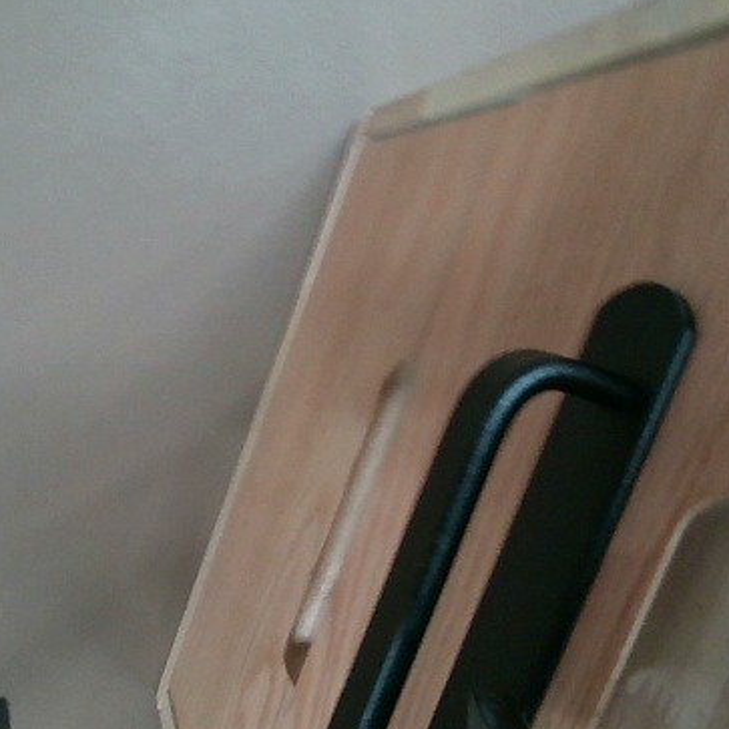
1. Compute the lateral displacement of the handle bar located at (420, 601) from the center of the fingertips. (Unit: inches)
Lining my fingers up with the handle bar located at (420, 601) takes a sideways move of 1.6in right.
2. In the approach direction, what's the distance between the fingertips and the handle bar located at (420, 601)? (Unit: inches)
In the pointing direction, the distance still to close between the jaws and the handle bar located at (420, 601) is 0.3in.
